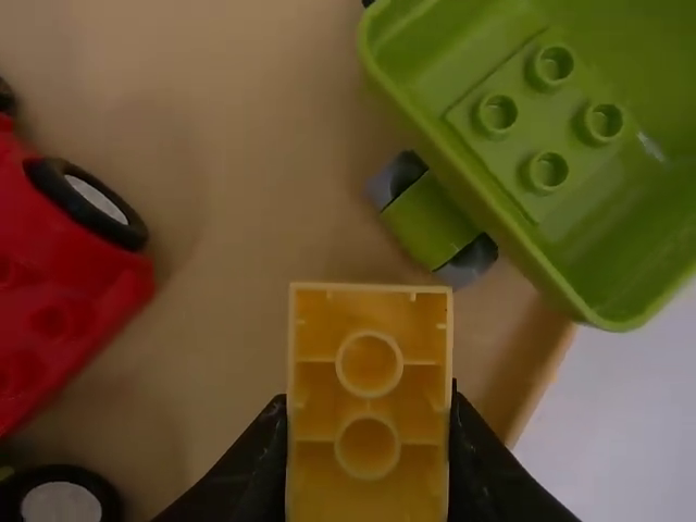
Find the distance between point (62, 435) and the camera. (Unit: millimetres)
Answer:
Roughly 111 millimeters.
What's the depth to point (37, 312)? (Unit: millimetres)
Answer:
Roughly 88 millimeters.
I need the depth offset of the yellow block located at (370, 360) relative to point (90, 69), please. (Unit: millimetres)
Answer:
Roughly -30 millimeters.
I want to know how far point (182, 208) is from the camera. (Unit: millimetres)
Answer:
Roughly 112 millimeters.
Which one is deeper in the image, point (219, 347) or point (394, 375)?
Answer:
Point (219, 347).
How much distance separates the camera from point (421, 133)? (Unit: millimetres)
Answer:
Roughly 78 millimeters.
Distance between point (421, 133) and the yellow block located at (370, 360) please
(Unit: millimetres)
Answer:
Roughly 44 millimeters.
